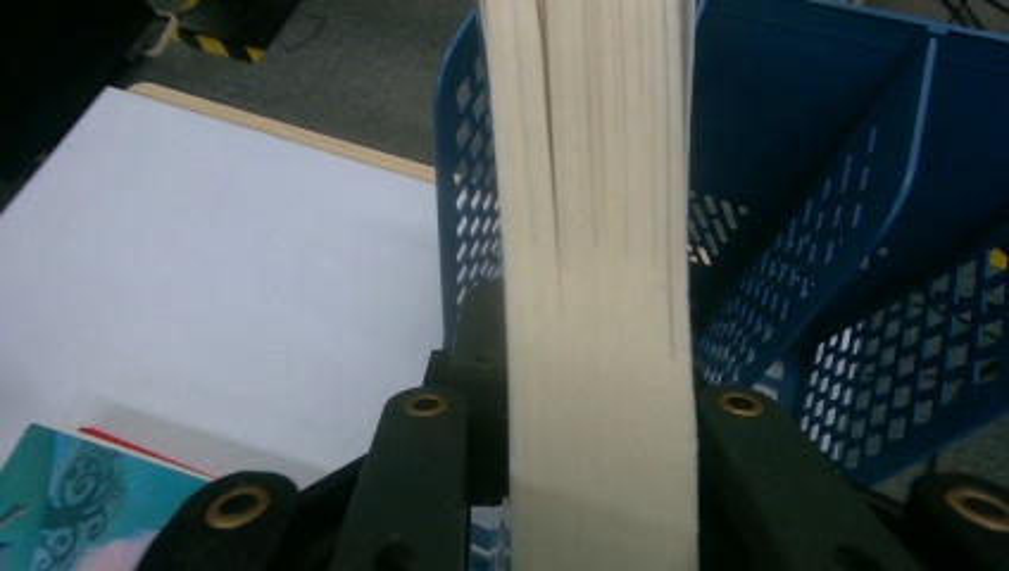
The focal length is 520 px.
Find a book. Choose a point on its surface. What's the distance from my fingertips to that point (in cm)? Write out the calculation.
Where the fingertips would meet: pixel (544, 316), depth ≈ 11.2 cm
Book: pixel (617, 424), depth ≈ 6.8 cm
Forward = object depth - fingertip depth = 6.8 - 11.2 = -4.4 cm
Right of the fingertips ≈ 0.6 cm
Down from the fingertips ≈ 1.2 cm
Distance = sqrt(forward^2 + right^2 + down^2) = sqrt((-4.4)^2 + 0.6^2 + 1.2^2) = 4.6 cm
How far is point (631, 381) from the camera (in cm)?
6.8
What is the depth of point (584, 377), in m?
0.07
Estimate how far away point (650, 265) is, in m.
0.07
